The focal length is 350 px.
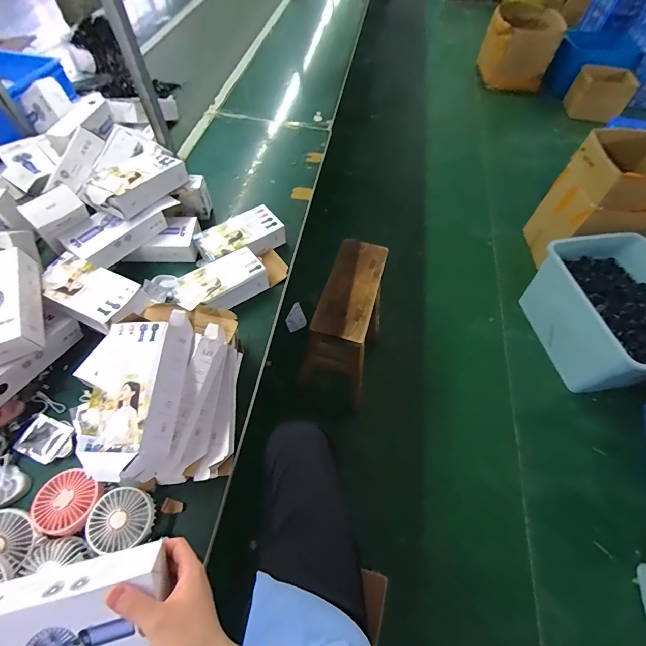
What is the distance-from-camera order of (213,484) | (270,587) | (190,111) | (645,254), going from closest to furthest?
(270,587), (213,484), (190,111), (645,254)

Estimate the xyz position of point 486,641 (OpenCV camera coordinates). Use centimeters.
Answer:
(49.7, 97.1, 105.5)

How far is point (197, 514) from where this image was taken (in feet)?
1.824

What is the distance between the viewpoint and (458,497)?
4.377ft

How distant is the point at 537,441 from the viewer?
5.201 ft

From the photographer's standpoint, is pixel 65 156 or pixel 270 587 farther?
pixel 65 156

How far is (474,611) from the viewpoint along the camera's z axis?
110.9cm

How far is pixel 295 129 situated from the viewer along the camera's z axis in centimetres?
112.3

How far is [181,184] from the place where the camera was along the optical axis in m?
0.813

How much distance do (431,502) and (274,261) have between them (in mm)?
1144

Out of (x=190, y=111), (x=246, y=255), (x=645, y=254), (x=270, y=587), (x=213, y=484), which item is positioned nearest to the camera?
(x=270, y=587)

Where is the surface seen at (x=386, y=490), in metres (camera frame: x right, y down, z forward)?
(0.260, 0.686, 1.421)

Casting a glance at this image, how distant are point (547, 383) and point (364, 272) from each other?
3.844 ft

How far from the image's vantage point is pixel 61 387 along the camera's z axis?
2.170 feet

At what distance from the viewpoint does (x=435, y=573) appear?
1205 millimetres

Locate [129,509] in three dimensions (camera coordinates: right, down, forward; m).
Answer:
(-0.288, 0.279, 0.517)

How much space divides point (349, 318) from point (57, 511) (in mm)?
745

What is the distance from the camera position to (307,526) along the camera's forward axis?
56.9 cm

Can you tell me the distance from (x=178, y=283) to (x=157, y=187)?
22.4cm

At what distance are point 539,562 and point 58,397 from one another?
5.688 feet

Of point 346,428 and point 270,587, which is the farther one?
point 346,428

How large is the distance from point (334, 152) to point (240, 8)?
985mm

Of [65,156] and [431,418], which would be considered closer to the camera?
[65,156]
